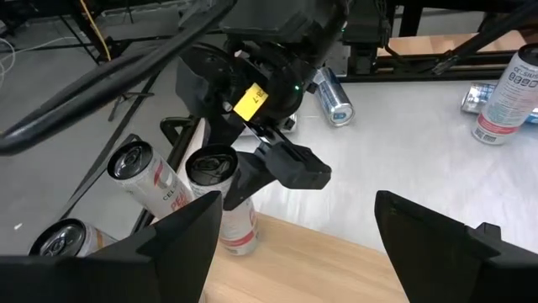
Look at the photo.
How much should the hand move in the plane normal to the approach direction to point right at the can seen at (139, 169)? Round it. 16cm to the left / 6cm down.
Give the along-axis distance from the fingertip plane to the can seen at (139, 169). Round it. 18cm.
